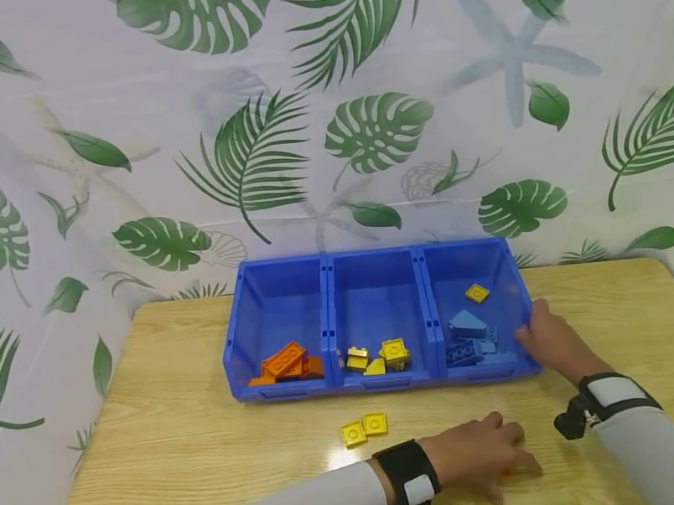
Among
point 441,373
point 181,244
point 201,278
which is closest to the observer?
point 441,373

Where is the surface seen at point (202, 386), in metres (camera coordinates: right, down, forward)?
(-0.221, 0.245, 0.736)

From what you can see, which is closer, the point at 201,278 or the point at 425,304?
the point at 425,304

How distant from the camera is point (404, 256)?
0.792 metres

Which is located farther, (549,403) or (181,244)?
(181,244)

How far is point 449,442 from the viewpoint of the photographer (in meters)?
0.501

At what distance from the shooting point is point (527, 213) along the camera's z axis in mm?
700

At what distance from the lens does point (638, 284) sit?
0.746m

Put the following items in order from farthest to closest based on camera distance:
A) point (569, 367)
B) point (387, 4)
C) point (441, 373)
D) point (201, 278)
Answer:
point (201, 278) > point (441, 373) > point (569, 367) > point (387, 4)

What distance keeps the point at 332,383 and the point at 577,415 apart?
32.3 centimetres

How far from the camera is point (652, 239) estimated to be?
2.522 ft

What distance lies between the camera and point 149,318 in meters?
0.846

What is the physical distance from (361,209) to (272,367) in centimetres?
30.9

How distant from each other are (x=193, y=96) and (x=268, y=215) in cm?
22.9

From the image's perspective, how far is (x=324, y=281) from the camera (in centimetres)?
71.2

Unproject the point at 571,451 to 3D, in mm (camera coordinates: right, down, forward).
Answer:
(324, 305, 580)

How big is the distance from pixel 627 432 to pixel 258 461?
1.550ft

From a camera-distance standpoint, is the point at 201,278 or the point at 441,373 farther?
the point at 201,278

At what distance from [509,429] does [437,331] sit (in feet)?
0.542

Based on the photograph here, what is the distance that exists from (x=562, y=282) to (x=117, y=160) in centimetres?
75.3

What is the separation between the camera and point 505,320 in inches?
28.05

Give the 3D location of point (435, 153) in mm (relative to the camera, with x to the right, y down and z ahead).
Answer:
(140, -156, 606)

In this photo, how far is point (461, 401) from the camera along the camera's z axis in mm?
649
